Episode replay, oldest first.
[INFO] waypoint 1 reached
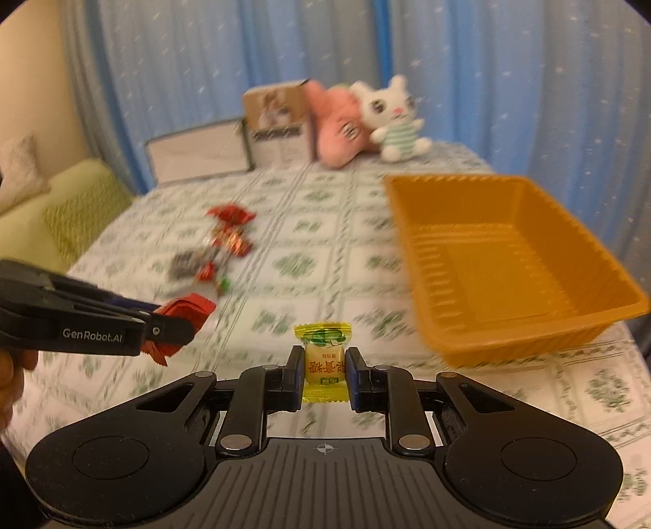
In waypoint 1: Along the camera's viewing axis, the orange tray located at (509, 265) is 306 millimetres out.
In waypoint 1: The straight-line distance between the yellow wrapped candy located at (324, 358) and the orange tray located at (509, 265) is 275 millimetres.
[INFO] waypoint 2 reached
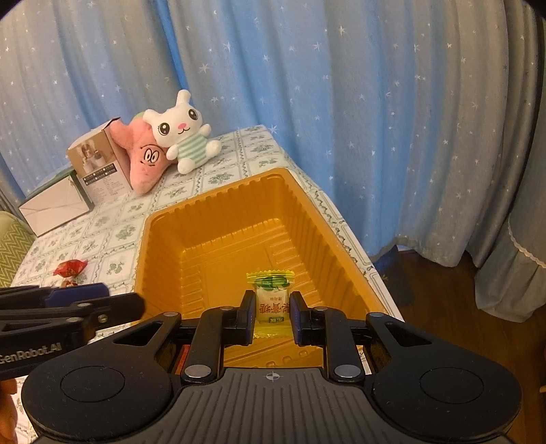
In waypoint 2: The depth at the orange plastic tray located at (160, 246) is 328 millimetres.
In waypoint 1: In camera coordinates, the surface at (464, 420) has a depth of 62 millimetres.
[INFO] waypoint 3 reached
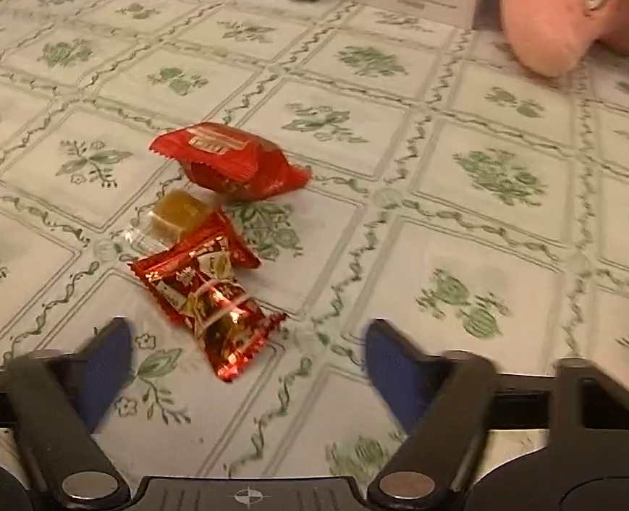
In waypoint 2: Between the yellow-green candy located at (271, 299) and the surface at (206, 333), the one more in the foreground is the surface at (206, 333).
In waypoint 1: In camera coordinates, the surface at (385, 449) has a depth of 56 millimetres.
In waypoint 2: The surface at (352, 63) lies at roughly 592 millimetres from the camera.
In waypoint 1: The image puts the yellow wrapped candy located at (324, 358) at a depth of 141 millimetres.
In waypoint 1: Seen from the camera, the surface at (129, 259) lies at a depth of 421 millimetres.
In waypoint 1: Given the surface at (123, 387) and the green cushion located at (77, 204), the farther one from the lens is the green cushion located at (77, 204).
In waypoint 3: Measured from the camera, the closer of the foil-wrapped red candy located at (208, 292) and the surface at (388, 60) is the foil-wrapped red candy located at (208, 292).
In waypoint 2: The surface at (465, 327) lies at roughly 839 millimetres from the camera.
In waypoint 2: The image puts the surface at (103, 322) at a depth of 115 millimetres.
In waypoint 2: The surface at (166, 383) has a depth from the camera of 50 millimetres.
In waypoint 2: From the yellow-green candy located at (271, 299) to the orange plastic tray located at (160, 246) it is 241 millimetres.
